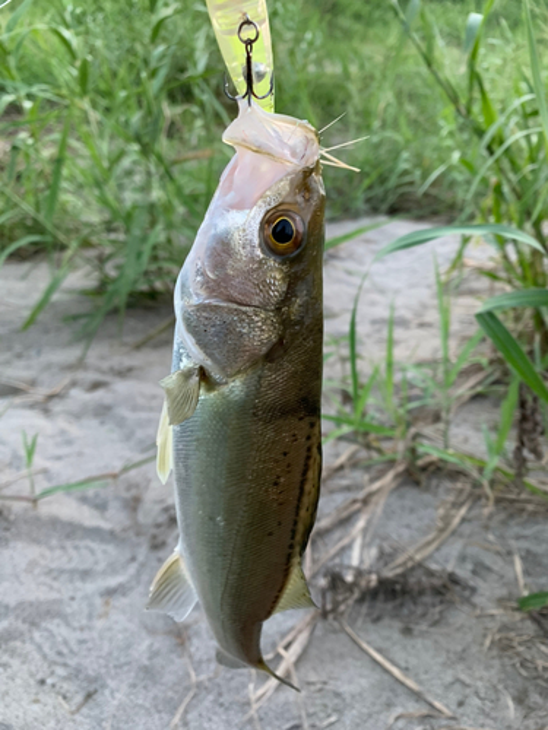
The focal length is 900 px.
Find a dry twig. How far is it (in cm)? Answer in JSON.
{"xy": [395, 670], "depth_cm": 67.2}
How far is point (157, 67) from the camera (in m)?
0.896
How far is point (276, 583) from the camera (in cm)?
47.8
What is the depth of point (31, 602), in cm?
69.4
